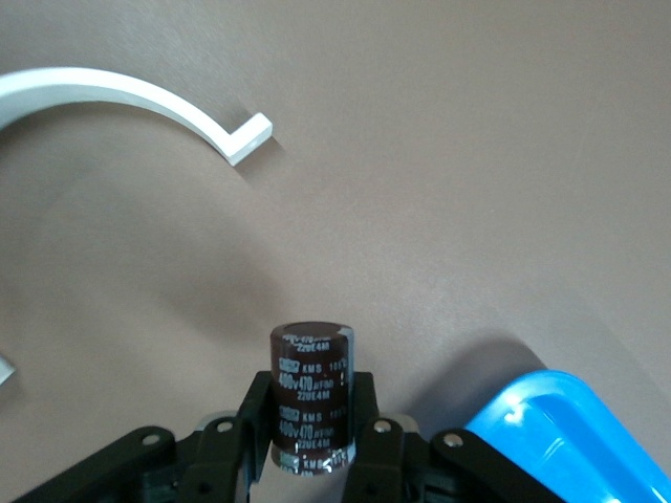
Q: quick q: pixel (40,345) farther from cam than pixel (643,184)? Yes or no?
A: No.
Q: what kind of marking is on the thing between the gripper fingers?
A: pale printed letters and numbers
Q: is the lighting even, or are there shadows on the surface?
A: uneven, with soft shadows
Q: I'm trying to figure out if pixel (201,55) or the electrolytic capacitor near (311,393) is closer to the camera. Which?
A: The electrolytic capacitor near (311,393).
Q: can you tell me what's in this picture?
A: a black gripper is holding a dark brown capacitor over a plain greyish surface, with a curved white piece and a shiny blue plastic object nearby.
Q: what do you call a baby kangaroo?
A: a joey
